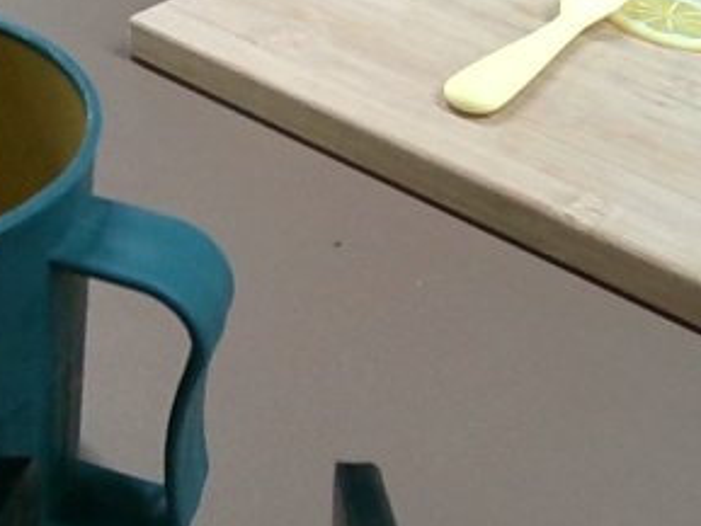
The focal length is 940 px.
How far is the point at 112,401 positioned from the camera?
23.2cm

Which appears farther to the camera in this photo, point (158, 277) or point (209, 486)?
point (209, 486)

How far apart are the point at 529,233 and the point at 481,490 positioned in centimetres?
10.2

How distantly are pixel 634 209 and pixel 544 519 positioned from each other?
12.1 cm

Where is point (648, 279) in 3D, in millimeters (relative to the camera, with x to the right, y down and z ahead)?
(89, 4, 295)

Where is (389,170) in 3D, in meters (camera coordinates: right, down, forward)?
(0.013, -0.032, 0.325)

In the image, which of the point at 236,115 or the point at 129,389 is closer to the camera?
the point at 129,389

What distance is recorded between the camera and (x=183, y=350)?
0.818 ft

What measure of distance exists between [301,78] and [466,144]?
6.5cm

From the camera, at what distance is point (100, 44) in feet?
1.214

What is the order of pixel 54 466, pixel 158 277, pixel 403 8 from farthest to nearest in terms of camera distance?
pixel 403 8 > pixel 54 466 > pixel 158 277

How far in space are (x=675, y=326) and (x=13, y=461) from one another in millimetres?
208

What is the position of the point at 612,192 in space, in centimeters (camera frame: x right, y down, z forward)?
(8.4, -2.4, 31.6)

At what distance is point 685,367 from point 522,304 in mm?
47

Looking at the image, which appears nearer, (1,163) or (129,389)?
(1,163)

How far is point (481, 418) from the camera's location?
9.87 inches

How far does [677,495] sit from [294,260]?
12.0 cm

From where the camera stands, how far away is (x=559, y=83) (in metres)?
0.370

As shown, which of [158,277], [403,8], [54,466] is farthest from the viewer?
[403,8]

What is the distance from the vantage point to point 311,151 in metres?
0.334

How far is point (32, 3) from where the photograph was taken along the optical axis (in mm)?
389

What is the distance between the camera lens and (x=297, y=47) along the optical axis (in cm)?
35.8

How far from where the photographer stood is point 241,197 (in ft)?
1.004
